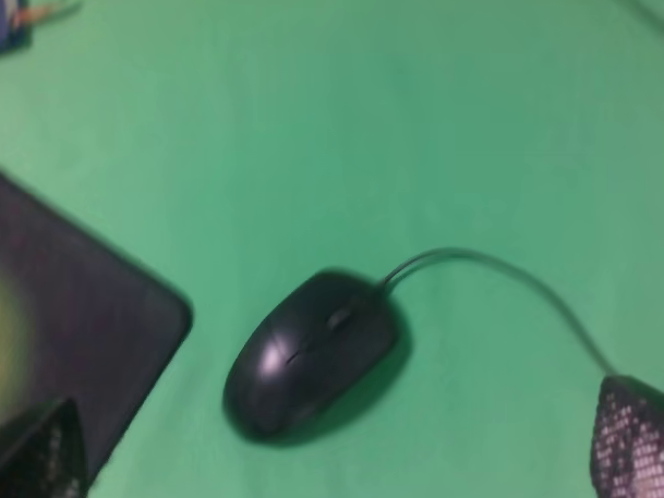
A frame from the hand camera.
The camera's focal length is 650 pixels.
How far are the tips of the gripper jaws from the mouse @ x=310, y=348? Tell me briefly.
23 cm, roughly.
